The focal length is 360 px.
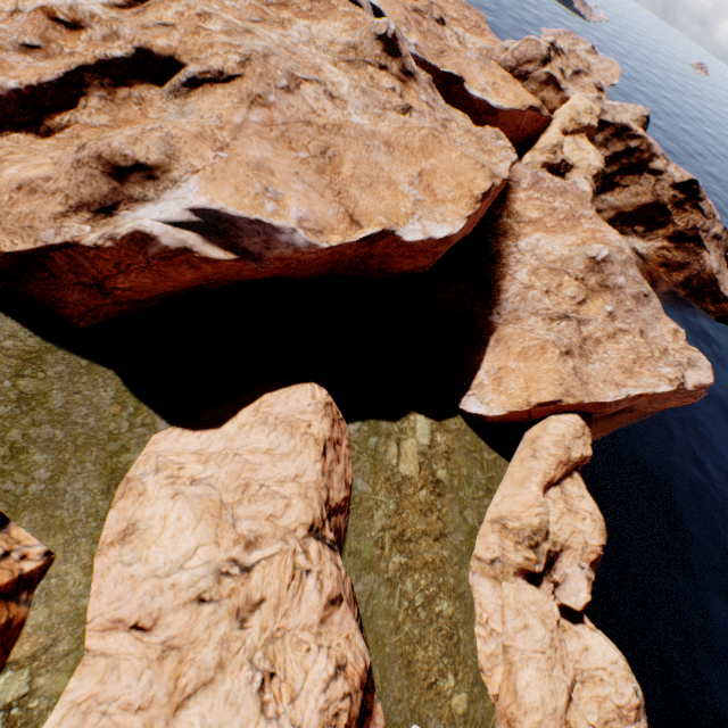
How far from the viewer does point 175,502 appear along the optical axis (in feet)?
43.0

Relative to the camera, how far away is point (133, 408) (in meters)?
15.2

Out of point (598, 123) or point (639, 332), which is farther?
point (598, 123)

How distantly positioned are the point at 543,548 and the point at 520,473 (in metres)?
4.40

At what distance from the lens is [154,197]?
1462cm

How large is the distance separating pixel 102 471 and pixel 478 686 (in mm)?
20120

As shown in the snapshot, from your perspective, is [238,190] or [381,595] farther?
[381,595]

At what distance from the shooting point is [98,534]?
1296 cm

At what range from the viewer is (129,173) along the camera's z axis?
14.4 metres

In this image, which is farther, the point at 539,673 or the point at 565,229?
the point at 565,229

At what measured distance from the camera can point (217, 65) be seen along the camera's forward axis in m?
19.6

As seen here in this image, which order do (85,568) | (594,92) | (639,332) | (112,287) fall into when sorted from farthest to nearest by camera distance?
(594,92), (639,332), (112,287), (85,568)

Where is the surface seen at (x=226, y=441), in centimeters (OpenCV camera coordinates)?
(-585, 332, 1553)

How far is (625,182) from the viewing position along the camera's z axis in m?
54.4

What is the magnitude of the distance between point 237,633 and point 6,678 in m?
5.92

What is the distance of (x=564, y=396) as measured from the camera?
84.3 feet

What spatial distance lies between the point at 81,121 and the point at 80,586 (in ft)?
65.2

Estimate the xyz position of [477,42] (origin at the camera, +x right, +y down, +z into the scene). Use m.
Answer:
(18.35, -52.09, 59.00)

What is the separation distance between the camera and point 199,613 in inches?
444

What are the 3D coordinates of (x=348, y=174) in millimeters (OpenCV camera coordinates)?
(-895, -11040, 21219)

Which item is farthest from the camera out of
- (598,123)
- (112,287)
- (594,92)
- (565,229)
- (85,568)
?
(594,92)

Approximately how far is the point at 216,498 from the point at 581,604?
22508mm

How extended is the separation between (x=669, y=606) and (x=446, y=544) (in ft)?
65.6
